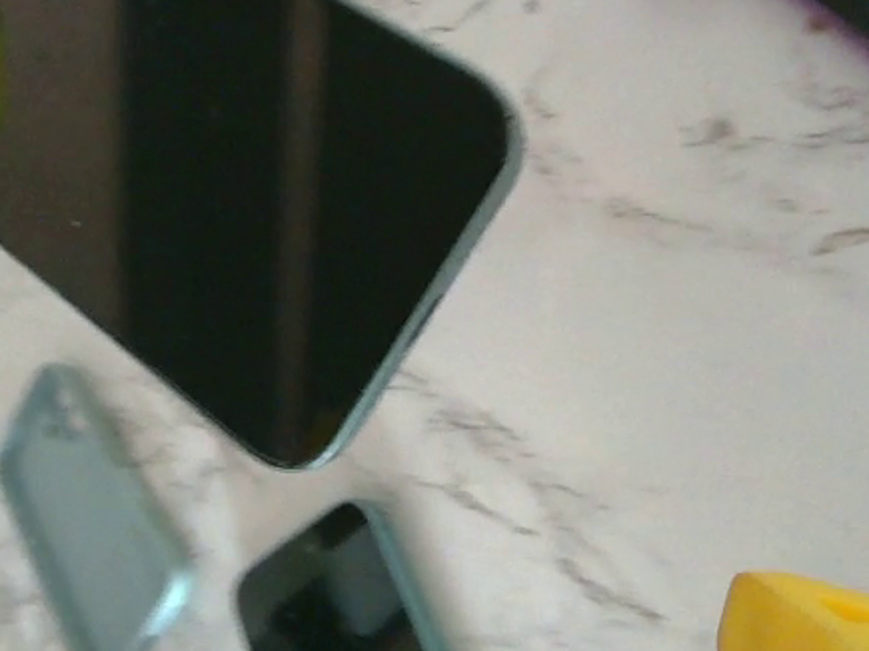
The lateral correction needed for the phone at (210, 204) is to the left.
The picture puts the phone at (210, 204) at a depth of 13.1 centimeters.
In image space, the end effector points at the phone at (210, 204) after moving up.
